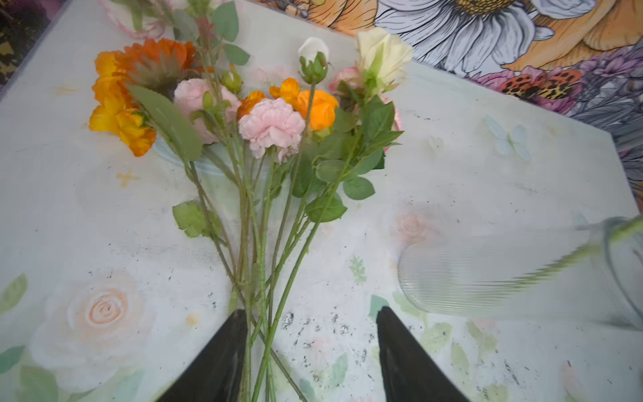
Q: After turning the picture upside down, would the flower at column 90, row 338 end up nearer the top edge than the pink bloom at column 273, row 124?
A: Yes.
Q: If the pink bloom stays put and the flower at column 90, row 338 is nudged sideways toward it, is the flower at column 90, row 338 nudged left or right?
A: Right.
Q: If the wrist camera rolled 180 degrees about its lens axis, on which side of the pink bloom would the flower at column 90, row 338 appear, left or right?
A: Right.
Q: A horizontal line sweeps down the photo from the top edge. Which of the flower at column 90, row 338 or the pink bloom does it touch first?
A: The pink bloom.
